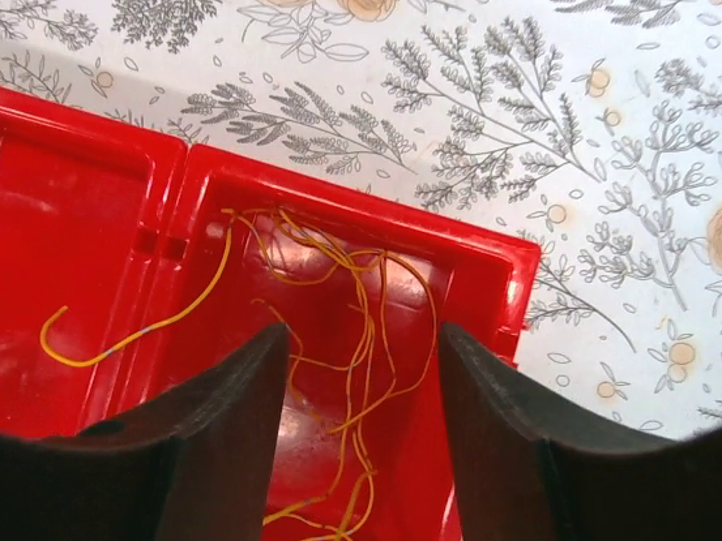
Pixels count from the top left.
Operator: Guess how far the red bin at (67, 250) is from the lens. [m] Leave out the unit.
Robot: 0.237
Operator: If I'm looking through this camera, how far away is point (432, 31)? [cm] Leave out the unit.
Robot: 24.4
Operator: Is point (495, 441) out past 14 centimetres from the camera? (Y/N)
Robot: N
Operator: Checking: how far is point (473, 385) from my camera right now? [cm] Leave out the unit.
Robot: 9.9
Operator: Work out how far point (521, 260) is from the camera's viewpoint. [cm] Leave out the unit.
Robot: 16.8
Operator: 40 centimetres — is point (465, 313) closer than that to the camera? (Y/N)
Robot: Y
